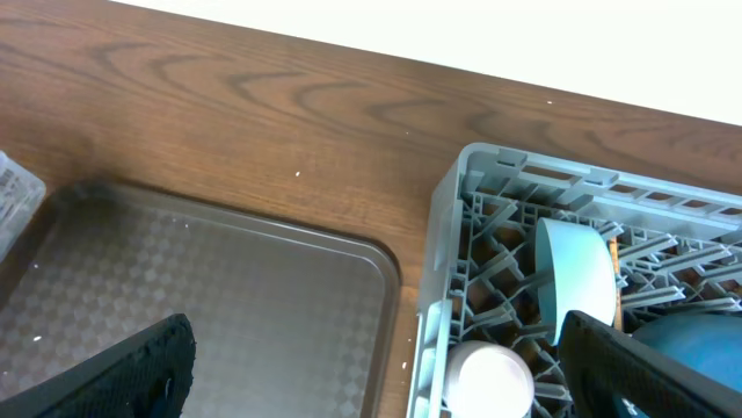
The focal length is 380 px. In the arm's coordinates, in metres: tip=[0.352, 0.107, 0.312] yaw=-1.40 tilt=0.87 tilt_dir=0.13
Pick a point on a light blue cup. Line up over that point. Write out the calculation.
Light blue cup: pixel (573, 279)
Spot straight below the gripper: (352, 374)
Gap right in the picture ≈ 0.175 m
Gap up in the picture ≈ 0.068 m
Picture right, in the arm's axes = (cos(yaw), sin(yaw)) = (cos(-1.40), sin(-1.40)) = (0.170, -0.985)
Picture up, in the arm's axes = (-sin(yaw), cos(yaw)) = (0.985, 0.170)
Move = gap right × picture right + gap up × picture up = 0.175 × (0.170, -0.985) + 0.068 × (0.985, 0.170) = (0.097, -0.161) m
Target = tip + move = (0.352, 0.107) + (0.097, -0.161) = (0.449, -0.054) m
Distance to move = √(0.097² + (-0.161)²) = 0.188 m
Lined up to begin with (within 0.02 m)? 0.188 ≥ 0.02, so no
